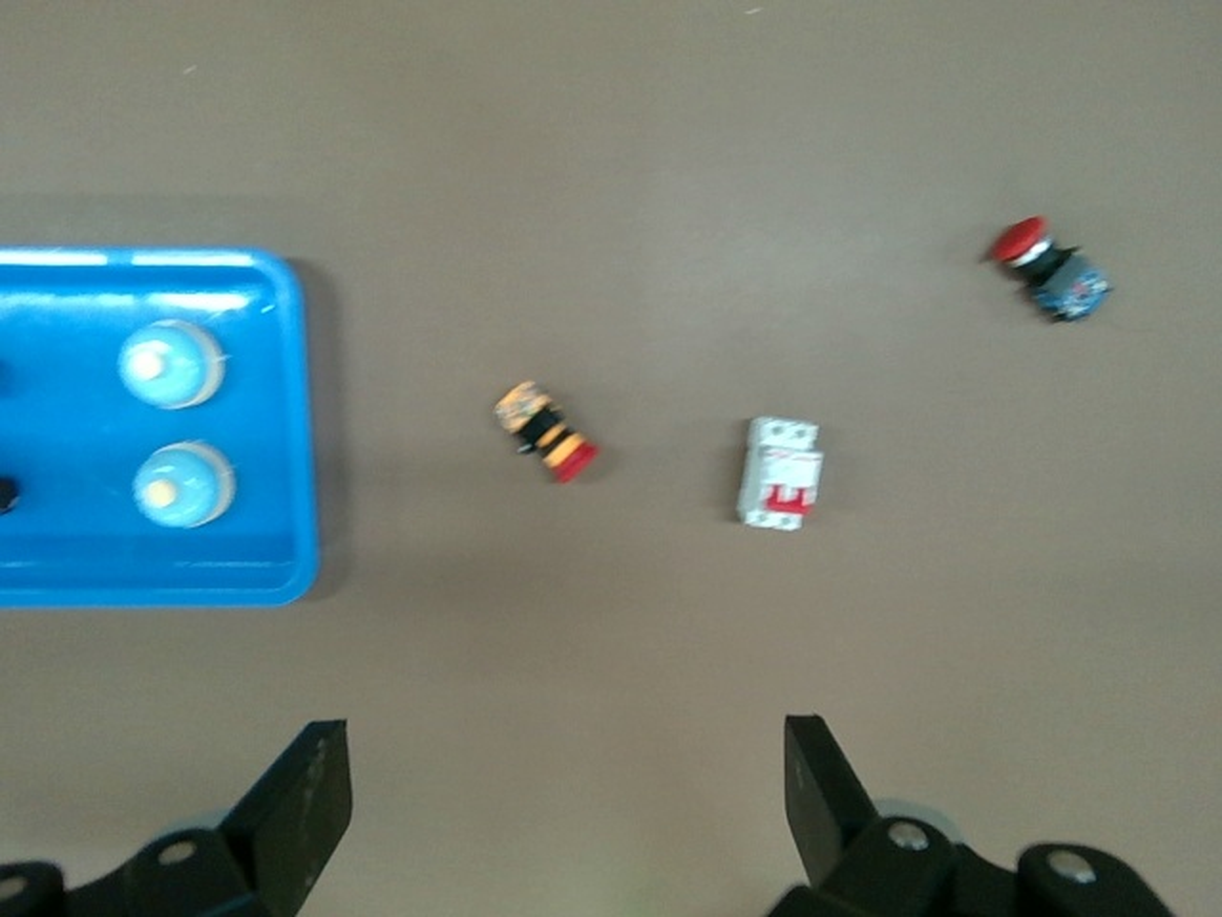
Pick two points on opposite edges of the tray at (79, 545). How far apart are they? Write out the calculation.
True size ~ 26.6 cm
Opposite edges: (159, 249), (159, 604)
Apparent size = 604 - 249 = 355 px
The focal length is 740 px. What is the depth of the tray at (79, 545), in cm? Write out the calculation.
Depth = focal length * true size / apparent size = 740 * 26.6 / 355 = 55.4 cm
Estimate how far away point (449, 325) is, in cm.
55.5
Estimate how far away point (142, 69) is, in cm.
52.6
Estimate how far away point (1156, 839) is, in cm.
62.4
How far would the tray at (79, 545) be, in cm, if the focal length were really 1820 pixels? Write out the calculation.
Depth = focal length * true size / apparent size = 1820 * 26.6 / 355 = 136.4 cm
